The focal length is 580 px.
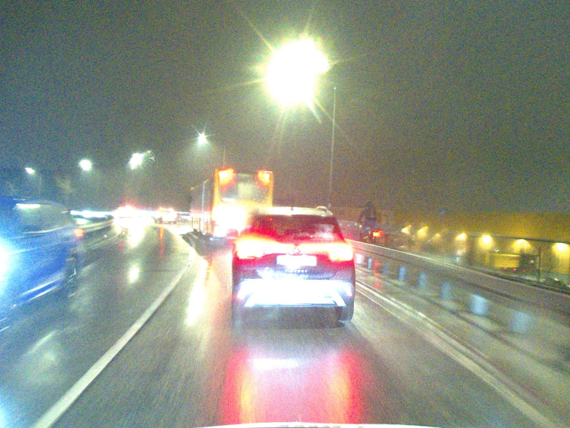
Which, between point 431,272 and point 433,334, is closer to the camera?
point 433,334

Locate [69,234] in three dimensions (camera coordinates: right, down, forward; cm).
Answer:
(-351, 31, 943)

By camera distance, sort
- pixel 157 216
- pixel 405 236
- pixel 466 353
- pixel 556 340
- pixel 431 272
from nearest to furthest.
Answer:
1. pixel 466 353
2. pixel 556 340
3. pixel 431 272
4. pixel 405 236
5. pixel 157 216

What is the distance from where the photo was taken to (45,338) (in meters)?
6.85

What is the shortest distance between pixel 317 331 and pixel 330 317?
25 cm

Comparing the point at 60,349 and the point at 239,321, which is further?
the point at 239,321

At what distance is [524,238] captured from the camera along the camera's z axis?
12.5m

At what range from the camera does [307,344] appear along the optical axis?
22.4 feet

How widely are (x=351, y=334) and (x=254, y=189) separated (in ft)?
53.6

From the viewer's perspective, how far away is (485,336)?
6.78 metres

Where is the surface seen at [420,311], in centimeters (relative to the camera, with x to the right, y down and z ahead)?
(198, 136, 839)

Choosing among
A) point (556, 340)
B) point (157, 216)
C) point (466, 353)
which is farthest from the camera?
point (157, 216)

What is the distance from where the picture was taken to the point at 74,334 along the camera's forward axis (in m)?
6.95

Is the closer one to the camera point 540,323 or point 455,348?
point 455,348

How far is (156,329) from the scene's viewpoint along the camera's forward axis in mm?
7145

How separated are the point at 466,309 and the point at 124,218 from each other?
69.2 meters

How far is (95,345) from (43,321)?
5.91 feet

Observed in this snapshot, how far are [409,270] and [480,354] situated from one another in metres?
6.19

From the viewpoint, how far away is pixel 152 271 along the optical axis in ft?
45.8

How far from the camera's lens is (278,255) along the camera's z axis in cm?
702

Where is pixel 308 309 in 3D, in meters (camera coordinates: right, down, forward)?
(0.29, 1.11, 7.03)

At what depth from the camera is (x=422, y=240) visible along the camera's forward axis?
62.2ft

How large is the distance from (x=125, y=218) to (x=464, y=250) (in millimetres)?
63053
